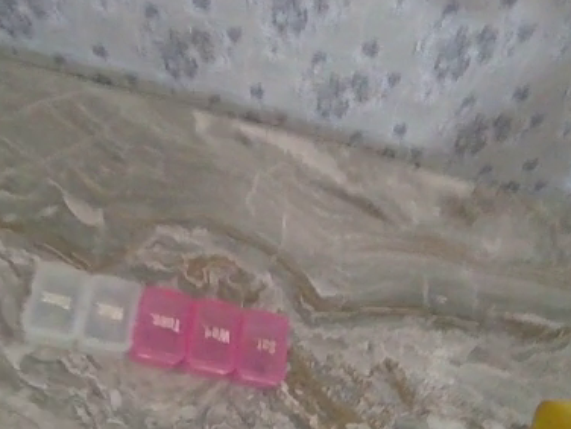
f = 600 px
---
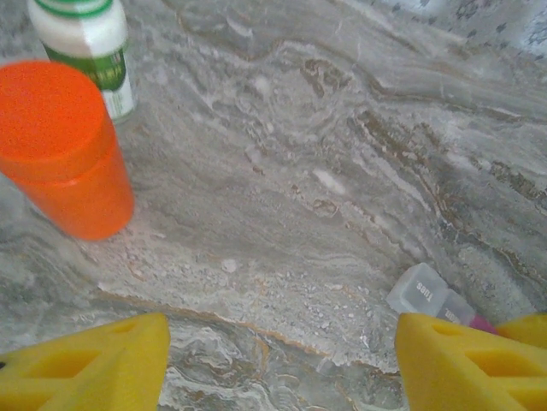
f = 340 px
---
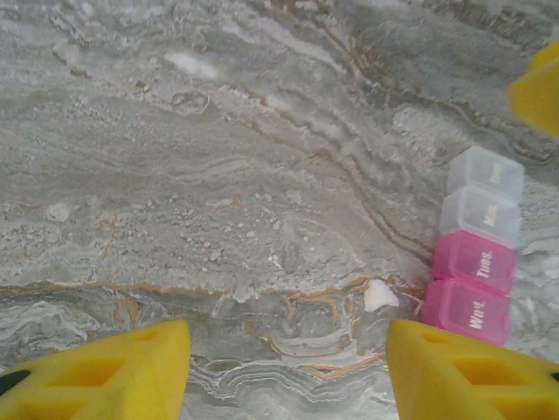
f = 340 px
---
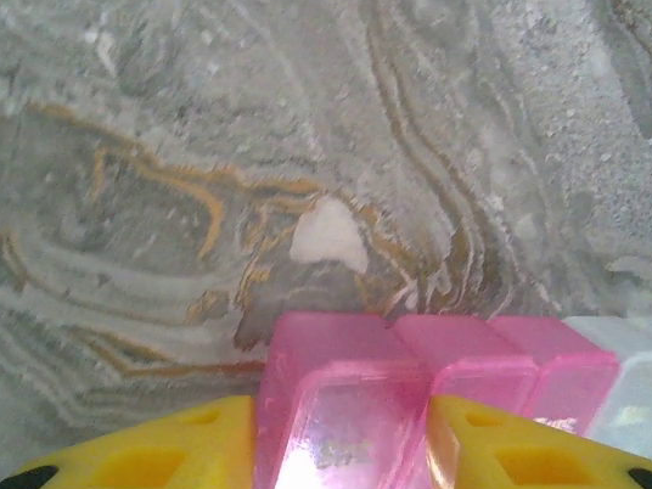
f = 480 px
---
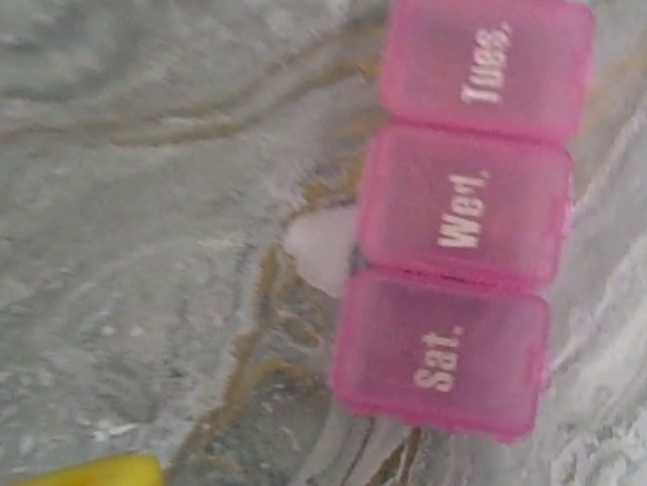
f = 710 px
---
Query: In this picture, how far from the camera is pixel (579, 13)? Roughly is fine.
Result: 13 cm
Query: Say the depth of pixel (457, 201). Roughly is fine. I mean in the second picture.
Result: 33 cm
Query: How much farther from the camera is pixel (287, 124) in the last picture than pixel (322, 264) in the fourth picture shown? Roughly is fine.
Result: 5 cm
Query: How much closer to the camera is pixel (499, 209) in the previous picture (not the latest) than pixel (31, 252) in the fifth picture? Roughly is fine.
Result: 3 cm
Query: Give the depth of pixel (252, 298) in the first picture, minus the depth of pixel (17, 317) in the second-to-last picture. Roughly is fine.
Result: 28 cm
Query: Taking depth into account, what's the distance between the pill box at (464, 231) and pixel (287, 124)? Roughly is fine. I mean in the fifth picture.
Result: 5 cm
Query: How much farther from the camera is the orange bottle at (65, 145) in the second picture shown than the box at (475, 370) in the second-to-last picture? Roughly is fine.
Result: 4 cm
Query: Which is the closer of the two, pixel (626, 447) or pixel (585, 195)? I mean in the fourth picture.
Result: Pixel (626, 447)
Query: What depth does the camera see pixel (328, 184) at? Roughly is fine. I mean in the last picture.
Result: 16 cm
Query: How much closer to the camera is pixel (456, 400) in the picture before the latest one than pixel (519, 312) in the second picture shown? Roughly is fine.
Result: 21 cm
